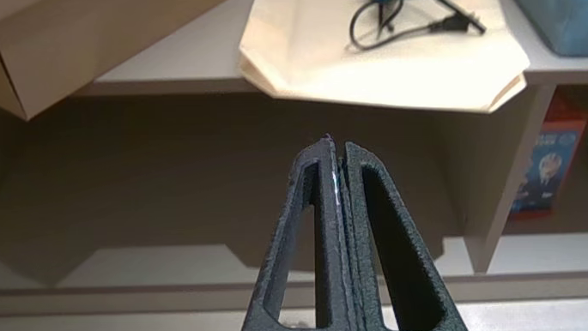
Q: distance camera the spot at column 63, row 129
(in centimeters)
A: 108
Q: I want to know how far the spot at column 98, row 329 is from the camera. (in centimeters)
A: 85
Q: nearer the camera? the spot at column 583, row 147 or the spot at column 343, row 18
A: spot at column 343, row 18
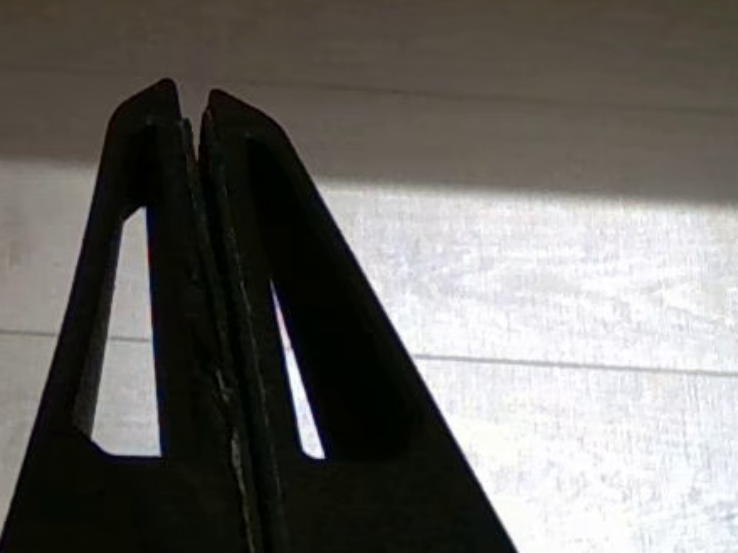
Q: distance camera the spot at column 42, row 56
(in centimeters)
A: 75
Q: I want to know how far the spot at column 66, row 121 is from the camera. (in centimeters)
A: 74
